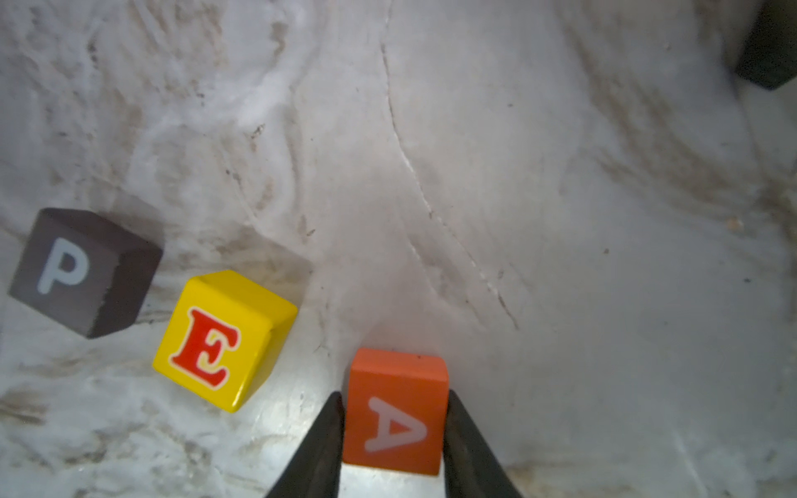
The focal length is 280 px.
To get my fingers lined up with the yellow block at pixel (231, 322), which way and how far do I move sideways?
Probably 1.8 in to the left.

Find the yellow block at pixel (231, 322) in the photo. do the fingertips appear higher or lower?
In the photo, the fingertips appear lower than the yellow block at pixel (231, 322).

